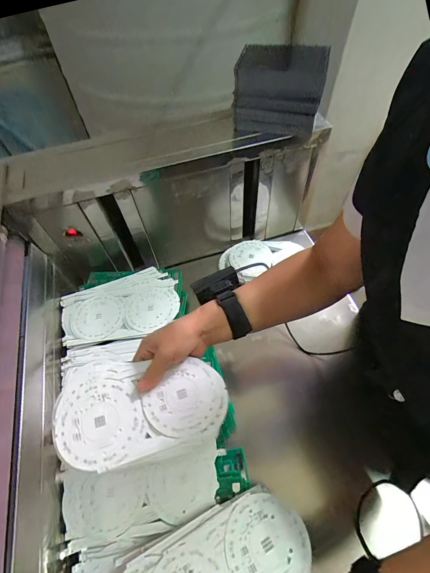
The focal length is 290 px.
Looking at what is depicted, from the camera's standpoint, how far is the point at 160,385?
0.371 meters

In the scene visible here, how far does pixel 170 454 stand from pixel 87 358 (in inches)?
10.05

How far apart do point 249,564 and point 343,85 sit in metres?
1.198

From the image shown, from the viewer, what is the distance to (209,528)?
34.6 cm

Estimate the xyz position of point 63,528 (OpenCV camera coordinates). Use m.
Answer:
(-0.205, 0.328, 0.390)

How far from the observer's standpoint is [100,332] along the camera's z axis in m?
0.534

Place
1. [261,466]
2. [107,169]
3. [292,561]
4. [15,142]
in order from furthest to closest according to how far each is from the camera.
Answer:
[15,142] → [261,466] → [107,169] → [292,561]

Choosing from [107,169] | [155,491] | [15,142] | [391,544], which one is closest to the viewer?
[155,491]

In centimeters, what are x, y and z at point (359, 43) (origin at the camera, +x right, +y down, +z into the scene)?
(42.7, -71.9, 85.3)

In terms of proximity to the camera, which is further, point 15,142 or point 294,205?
point 15,142

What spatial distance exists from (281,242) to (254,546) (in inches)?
22.03

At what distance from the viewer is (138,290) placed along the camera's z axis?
0.586 metres

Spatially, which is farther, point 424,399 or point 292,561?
point 424,399

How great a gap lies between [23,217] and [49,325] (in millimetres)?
204

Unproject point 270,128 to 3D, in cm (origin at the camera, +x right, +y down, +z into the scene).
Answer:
(10.2, -28.9, 52.8)

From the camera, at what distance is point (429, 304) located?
8.87 inches

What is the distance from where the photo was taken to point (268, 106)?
0.515 meters

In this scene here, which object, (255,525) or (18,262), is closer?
(255,525)

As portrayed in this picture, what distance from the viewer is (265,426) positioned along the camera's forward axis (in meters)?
0.980

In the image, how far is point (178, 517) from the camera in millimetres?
382

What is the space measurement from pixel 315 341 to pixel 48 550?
566 mm

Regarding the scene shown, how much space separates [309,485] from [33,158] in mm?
1157

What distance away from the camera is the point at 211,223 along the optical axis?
0.678 meters
